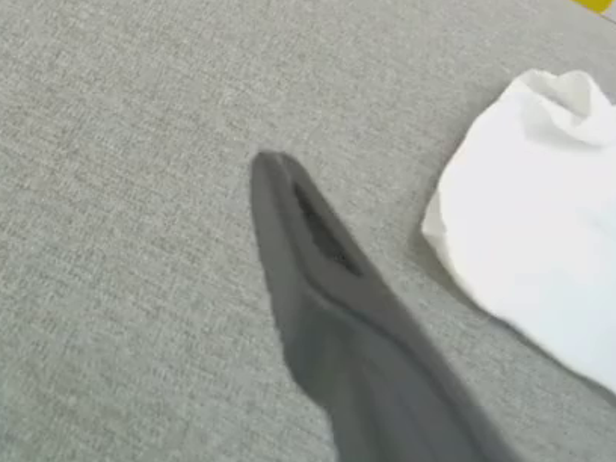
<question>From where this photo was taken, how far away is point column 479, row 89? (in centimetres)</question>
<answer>Somewhere near 29.6 cm.</answer>
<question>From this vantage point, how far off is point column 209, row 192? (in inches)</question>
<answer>Approximately 7.8 in.</answer>
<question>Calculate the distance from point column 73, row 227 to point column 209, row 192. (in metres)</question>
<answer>That's roughly 0.041 m.</answer>
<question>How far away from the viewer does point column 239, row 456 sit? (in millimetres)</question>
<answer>Roughly 165 mm.</answer>
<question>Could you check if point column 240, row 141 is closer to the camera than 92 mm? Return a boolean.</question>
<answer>False</answer>
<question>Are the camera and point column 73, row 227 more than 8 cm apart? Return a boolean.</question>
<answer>True</answer>
